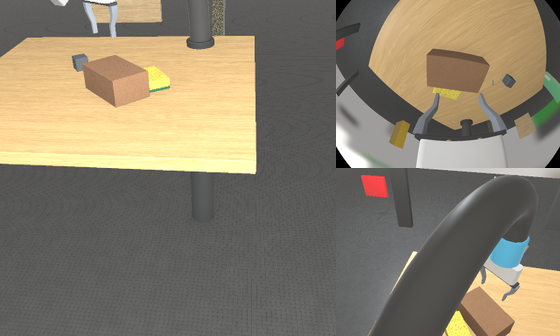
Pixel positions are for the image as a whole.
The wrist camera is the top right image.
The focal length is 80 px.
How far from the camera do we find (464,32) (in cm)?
19.7

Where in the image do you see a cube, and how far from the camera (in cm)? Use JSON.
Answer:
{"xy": [508, 81], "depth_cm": 24.4}

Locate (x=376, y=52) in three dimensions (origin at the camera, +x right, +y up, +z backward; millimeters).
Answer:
(-323, 140, -237)

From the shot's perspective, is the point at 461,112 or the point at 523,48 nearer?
the point at 523,48

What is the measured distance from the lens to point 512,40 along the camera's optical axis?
0.181 meters

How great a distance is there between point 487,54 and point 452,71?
0.141 m

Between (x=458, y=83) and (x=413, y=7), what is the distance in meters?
0.278

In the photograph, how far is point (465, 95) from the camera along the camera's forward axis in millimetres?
349

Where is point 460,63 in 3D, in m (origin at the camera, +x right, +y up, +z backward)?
(0.029, 0.050, -0.189)

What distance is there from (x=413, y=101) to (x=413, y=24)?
14.66 inches

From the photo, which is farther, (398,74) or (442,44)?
(398,74)

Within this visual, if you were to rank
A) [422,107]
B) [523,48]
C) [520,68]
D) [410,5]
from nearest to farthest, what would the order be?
[410,5], [523,48], [520,68], [422,107]

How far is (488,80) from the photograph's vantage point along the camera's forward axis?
0.293 meters

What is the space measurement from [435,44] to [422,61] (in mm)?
74

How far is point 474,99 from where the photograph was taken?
366 mm

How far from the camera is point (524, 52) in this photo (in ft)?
0.639

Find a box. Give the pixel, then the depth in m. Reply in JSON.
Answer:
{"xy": [455, 70], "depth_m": 0.202}

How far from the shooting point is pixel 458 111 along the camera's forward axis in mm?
435

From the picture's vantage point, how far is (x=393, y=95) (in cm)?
153.0
